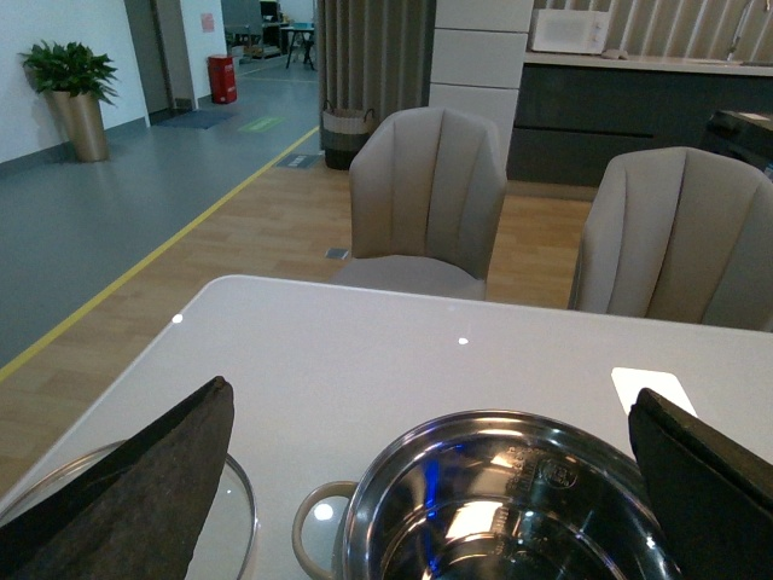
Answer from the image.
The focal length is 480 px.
How much more must the gripper move forward for its fingers to be level with the pot at pixel [481, 494], in millimeters? Leave out the unit.
176
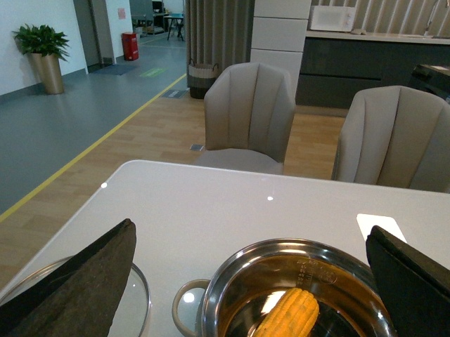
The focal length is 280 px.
How much more must the gripper move forward for its fingers to be level with the pot at pixel [246, 287], in millimeters? Leave out the unit.
167
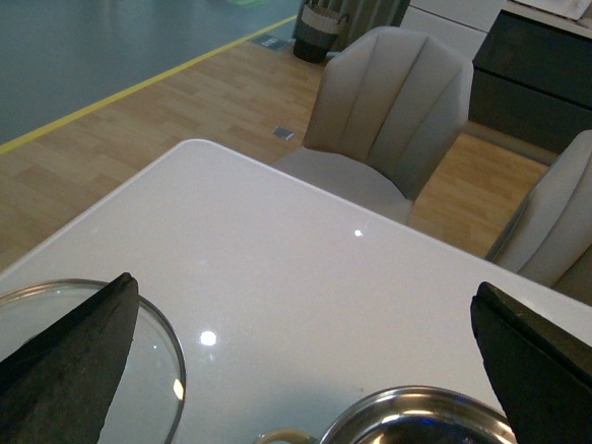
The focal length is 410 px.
How much more must the gripper move forward for its fingers to be level with the lid at pixel [146, 407], in millimeters? Leave out the unit.
155
